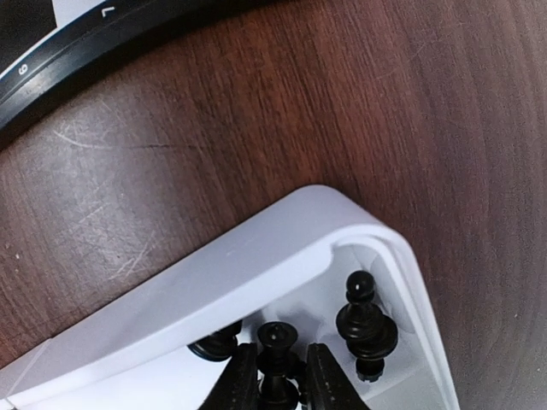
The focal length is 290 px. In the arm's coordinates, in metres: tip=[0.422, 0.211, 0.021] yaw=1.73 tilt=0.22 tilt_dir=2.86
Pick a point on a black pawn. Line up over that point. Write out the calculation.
Black pawn: at (278, 393)
Where the gripper would land: (282, 358)
Gap right in the picture ≈ -0.003 m
Gap up in the picture ≈ -0.004 m
Picture right, in the arm's axes = (cos(yaw), sin(yaw)) = (cos(1.73), sin(1.73)) = (-0.159, 0.987)
Picture up, in the arm's axes = (-sin(yaw), cos(yaw)) = (-0.987, -0.159)
Move = gap right * picture right + gap up * picture up = -0.003 * (-0.159, 0.987) + (-0.004) * (-0.987, -0.159) = (0.004, -0.002) m
New position = tip + move = (0.422, 0.211) + (0.004, -0.002) = (0.426, 0.209) m
Length of the move = sqrt(0.004^2 + (-0.002)^2) = 0.004 m
Lined up to begin with (within 0.02 m)? 0.004 < 0.02, so yes
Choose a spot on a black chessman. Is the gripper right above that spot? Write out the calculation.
Black chessman: at (369, 332)
Where the gripper would land: (282, 358)
Gap right in the picture ≈ 0.027 m
Gap up in the picture ≈ 0.015 m
Picture right, in the arm's axes = (cos(yaw), sin(yaw)) = (cos(1.73), sin(1.73)) = (-0.159, 0.987)
Picture up, in the arm's axes = (-sin(yaw), cos(yaw)) = (-0.987, -0.159)
Move = gap right * picture right + gap up * picture up = 0.027 * (-0.159, 0.987) + 0.015 * (-0.987, -0.159) = (-0.019, 0.024) m
New position = tip + move = (0.422, 0.211) + (-0.019, 0.024) = (0.403, 0.235) m
Length of the move = sqrt((-0.019)^2 + 0.024^2) = 0.031 m
Lined up (within 0.02 m)? 0.031 >= 0.02, so no
